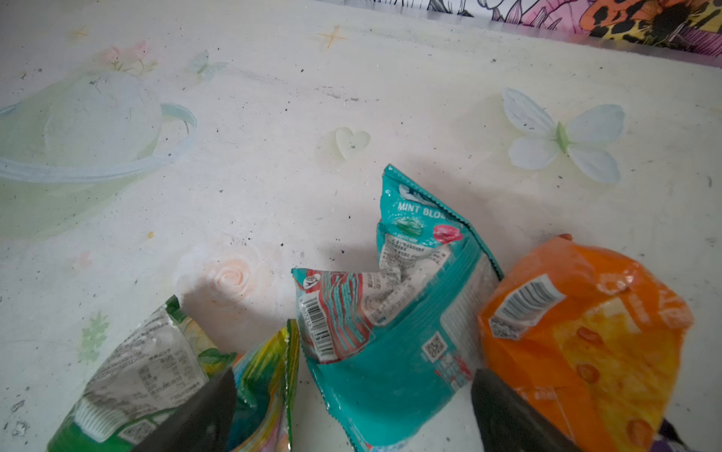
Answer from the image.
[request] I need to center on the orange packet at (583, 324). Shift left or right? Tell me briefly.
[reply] Hmm, right.
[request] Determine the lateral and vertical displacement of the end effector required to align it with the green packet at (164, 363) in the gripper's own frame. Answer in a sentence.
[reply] Shift 10.8 centimeters left and 3.8 centimeters down.
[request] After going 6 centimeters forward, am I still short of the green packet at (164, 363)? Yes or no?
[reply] no
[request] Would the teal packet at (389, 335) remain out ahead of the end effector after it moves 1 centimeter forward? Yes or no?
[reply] yes
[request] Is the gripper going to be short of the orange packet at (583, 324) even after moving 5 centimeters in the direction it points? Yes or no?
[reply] no
